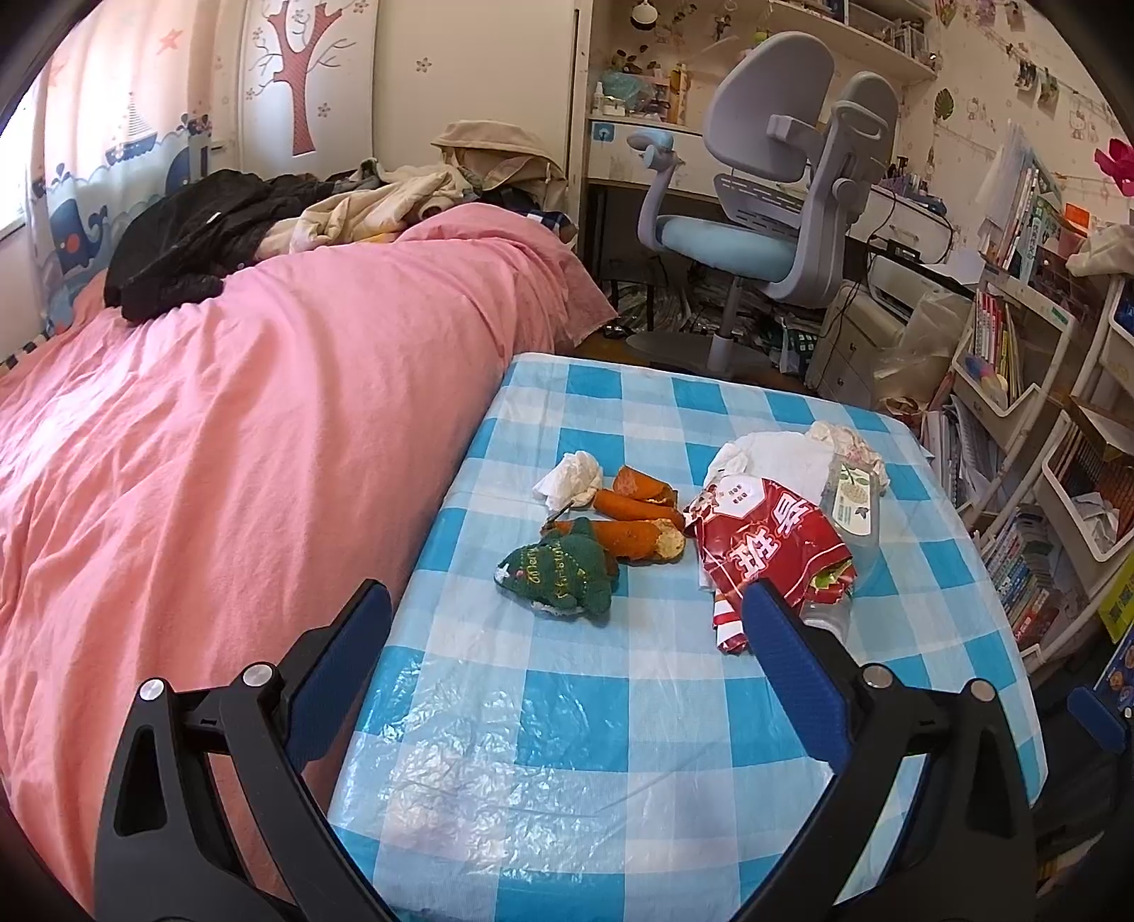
**Does the right half of the photo contain more or less of the red snack bag @ (770, 543) than the left half?**
more

**If a pan meant to centre the red snack bag @ (770, 543) went the wrong way, which edge of the view would the red snack bag @ (770, 543) drift toward, left or right?**
right

